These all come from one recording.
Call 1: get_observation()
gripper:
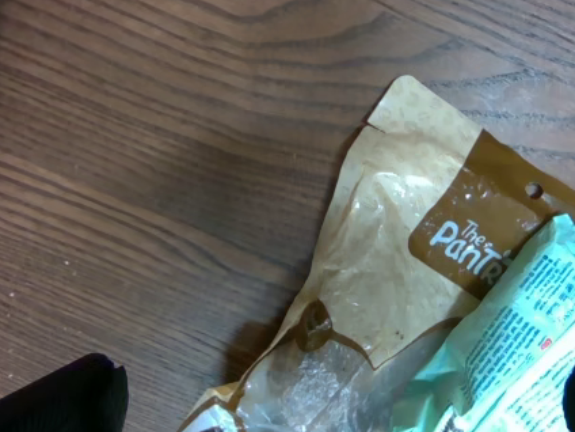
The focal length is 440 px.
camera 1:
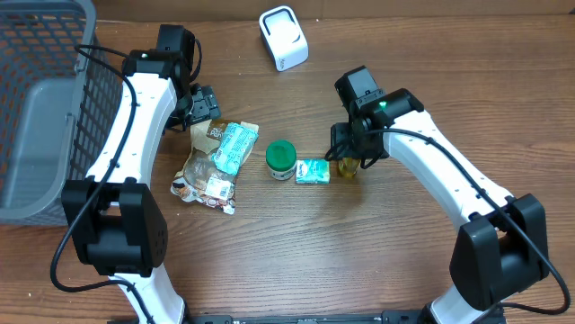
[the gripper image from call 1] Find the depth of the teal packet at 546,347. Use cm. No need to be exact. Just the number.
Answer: 16
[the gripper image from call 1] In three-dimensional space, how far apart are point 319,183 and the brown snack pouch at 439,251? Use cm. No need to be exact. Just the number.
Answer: 6
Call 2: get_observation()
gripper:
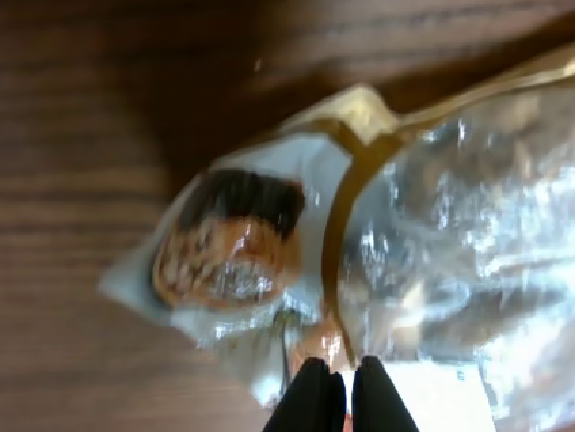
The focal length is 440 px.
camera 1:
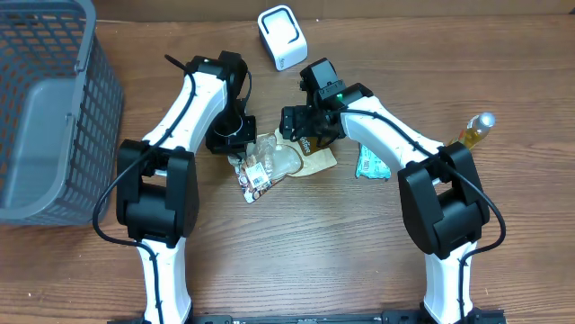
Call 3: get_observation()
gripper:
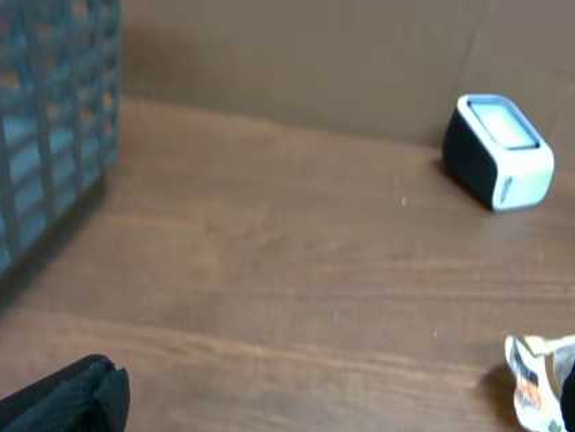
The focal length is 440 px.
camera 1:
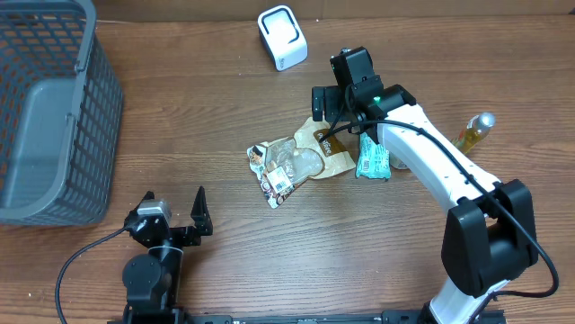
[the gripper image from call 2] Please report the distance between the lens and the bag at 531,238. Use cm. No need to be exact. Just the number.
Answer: 10
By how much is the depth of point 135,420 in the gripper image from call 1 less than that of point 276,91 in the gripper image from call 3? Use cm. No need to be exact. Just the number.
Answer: 34
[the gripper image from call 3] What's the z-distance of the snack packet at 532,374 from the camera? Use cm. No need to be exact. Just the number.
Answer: 25
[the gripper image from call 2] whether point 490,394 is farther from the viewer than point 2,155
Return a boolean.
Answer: True
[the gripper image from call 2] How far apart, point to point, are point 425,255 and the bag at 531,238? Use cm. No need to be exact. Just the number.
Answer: 3
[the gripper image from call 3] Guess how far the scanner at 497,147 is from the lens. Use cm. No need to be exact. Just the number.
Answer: 45
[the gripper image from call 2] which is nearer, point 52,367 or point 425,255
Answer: point 425,255
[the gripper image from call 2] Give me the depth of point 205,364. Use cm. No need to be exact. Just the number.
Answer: 15
